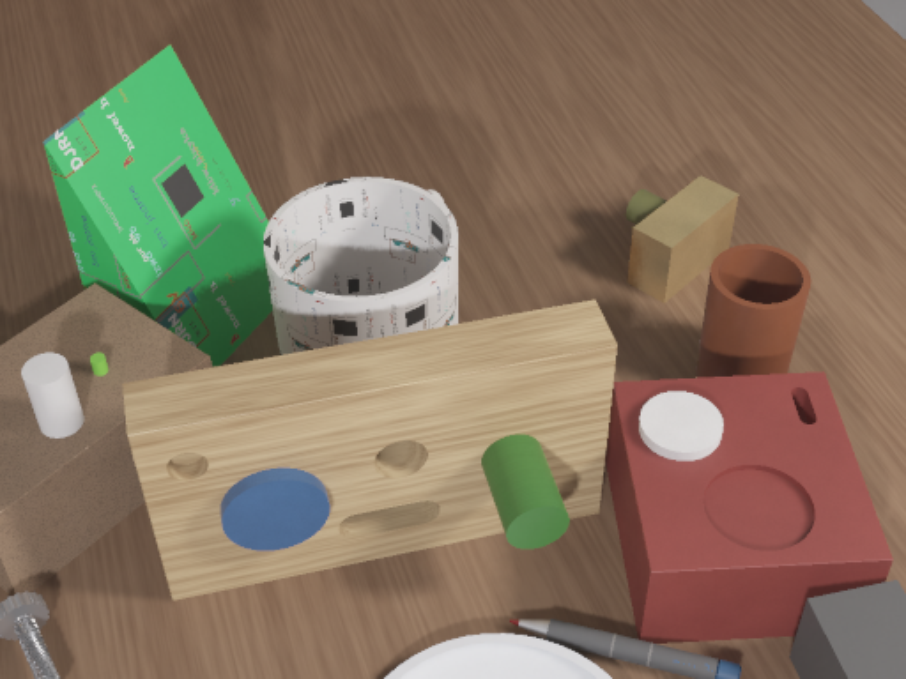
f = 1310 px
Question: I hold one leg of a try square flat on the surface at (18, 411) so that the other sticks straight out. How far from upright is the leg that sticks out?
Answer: 0 degrees

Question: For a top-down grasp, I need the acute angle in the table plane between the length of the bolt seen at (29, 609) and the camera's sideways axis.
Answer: 59 degrees

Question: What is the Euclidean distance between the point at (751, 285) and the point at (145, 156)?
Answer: 33 centimeters

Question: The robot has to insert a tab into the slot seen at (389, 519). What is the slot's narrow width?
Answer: 2 centimeters

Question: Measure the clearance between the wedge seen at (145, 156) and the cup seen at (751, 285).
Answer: 24 centimeters

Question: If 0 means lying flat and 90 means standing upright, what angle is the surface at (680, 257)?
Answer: 90 degrees

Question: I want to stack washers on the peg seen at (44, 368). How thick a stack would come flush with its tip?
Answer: 4 centimeters

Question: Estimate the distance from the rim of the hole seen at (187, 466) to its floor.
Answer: 1 centimeter

